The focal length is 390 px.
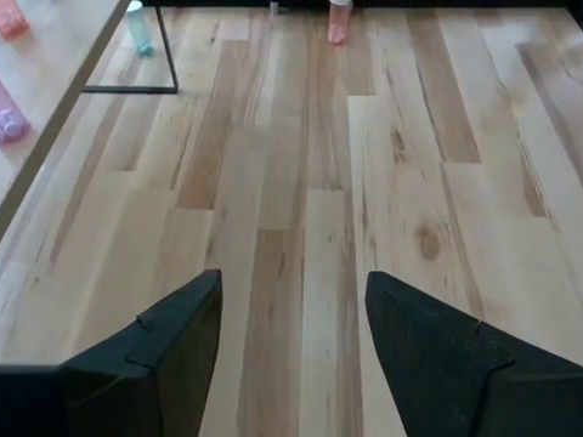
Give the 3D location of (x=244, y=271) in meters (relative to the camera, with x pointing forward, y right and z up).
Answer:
(0.340, -0.041, -0.046)

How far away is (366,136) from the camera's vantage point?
1.422ft

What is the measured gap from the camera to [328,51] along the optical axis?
52.3cm

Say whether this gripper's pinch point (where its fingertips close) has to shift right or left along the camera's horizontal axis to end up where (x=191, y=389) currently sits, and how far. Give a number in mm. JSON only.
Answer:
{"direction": "left", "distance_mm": 22}

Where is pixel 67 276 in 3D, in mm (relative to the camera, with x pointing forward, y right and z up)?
(333, -198, -51)

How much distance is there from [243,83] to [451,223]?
0.292 metres

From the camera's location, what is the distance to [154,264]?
342 mm

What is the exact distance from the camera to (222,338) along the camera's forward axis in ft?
1.006

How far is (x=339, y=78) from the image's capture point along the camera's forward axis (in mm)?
491

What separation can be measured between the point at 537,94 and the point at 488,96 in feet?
0.187

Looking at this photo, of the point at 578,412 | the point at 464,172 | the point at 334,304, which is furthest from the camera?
the point at 464,172

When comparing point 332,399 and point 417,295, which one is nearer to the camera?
point 417,295

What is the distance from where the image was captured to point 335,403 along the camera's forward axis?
0.282 meters

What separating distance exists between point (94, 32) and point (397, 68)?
0.358 m

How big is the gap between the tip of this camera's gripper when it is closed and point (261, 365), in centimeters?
20.9

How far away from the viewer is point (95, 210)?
37.3cm

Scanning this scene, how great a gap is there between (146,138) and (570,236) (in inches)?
16.85

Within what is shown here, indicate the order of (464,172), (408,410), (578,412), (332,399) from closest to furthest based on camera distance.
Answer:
(578,412) < (408,410) < (332,399) < (464,172)

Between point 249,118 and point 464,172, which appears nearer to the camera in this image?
point 464,172

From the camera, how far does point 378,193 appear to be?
39.0cm

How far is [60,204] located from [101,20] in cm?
18.2

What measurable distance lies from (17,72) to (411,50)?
451 mm

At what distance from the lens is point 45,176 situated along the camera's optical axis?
39.6cm

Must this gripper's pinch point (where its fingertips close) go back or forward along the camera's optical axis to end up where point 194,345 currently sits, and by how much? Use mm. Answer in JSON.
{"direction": "back", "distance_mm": 36}

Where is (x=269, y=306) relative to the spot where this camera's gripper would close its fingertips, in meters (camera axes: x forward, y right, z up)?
(0.213, -0.022, -0.052)

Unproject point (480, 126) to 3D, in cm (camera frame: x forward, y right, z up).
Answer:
(44.3, 20.6, 10.0)

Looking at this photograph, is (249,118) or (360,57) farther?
(360,57)
